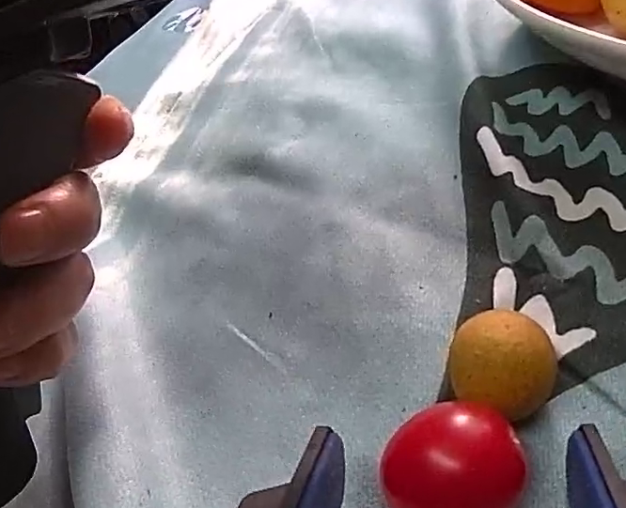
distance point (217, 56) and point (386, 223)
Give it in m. 0.217 m
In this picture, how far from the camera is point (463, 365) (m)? 0.125 m
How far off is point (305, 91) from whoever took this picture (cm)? 27.5 cm
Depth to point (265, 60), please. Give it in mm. 318 mm
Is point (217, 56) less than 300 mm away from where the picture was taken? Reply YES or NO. NO
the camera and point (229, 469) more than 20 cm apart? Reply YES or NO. NO
